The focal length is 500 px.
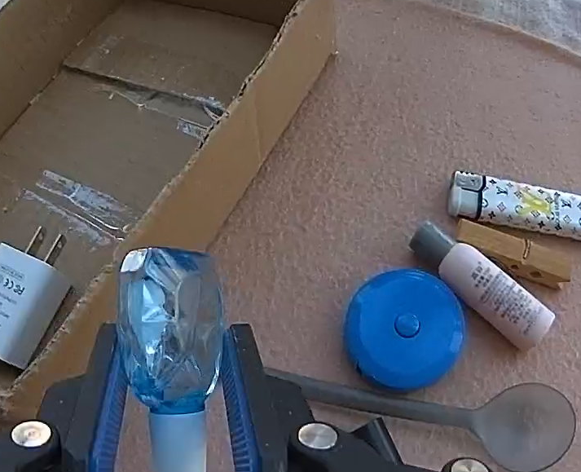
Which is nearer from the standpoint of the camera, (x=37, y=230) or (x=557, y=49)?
(x=37, y=230)

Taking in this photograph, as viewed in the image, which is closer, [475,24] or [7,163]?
[7,163]

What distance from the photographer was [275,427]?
3.39 inches

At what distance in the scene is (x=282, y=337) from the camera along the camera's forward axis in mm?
204

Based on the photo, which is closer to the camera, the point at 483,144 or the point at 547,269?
the point at 547,269

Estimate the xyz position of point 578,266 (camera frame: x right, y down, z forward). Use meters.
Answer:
(0.138, 0.016, 0.211)

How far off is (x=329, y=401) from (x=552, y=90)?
215 millimetres

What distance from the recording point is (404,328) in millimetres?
191

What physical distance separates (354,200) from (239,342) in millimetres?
135

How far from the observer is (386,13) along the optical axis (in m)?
0.296

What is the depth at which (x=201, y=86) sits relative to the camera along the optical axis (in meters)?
0.264

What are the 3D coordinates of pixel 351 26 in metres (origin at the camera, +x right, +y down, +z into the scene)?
(0.042, -0.126, 0.291)

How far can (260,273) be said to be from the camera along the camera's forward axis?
218 mm

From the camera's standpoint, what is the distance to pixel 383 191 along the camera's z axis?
234mm

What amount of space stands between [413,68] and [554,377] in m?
0.178

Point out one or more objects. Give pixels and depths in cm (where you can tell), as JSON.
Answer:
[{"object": "cardboard box", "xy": [253, 99], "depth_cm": 19.2}, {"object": "small pink bottle", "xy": [489, 287], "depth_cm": 19.1}, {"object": "grey spoon", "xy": [497, 417], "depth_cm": 17.8}, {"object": "white wall charger", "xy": [12, 295], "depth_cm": 18.4}, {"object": "clothespin", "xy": [513, 250], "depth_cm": 20.4}, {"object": "small clear-blue bottle", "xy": [171, 319]}]

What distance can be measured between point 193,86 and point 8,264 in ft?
0.452

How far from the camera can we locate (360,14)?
295mm
